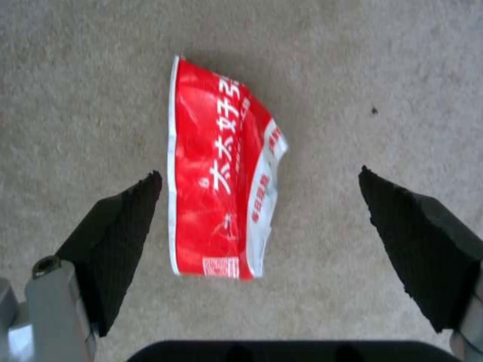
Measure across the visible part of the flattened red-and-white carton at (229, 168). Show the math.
Physical span ≈ 9.7 cm
Edges: (167, 166), (277, 171)
Span in the image = √((277 − 167)² + (171 − 166)²) = 110 px
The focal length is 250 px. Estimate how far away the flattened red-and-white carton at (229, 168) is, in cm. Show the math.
Depth = focal length × physical span / span in the image = 250 × 9.7 / 110 = 22.0 cm
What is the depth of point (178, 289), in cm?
29.0
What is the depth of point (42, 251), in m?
0.245
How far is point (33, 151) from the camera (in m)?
0.211
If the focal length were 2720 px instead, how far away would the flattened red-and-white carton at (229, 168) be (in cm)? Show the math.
Depth = focal length × physical span / span in the image = 2720 × 9.7 / 110 = 239.9 cm
